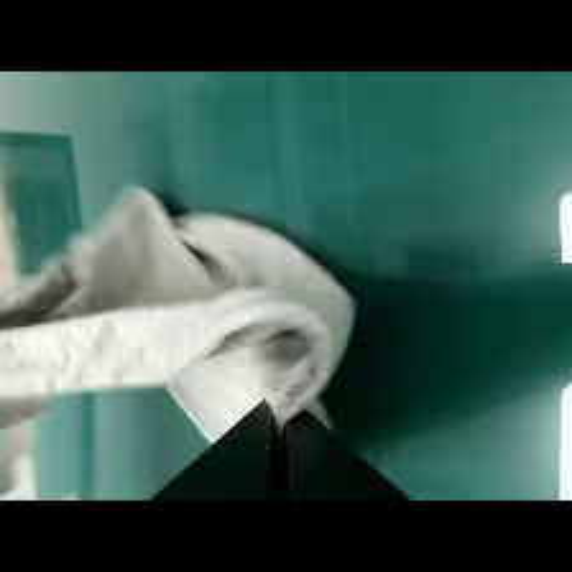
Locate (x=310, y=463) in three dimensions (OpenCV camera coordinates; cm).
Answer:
(1.3, 3.0, 12.2)

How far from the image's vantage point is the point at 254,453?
12.8 cm

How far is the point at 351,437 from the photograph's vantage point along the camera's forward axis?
19.9 centimetres

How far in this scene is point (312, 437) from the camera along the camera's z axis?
0.442 feet

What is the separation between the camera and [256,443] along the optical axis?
0.133 metres

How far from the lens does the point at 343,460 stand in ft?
0.397

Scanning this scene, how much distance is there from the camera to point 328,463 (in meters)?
0.121

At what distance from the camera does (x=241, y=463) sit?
0.123 metres

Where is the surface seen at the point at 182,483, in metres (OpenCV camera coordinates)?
(-0.013, 0.032, 0.114)

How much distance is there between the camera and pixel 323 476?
11.6cm

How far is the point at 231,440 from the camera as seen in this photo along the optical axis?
13.4 centimetres
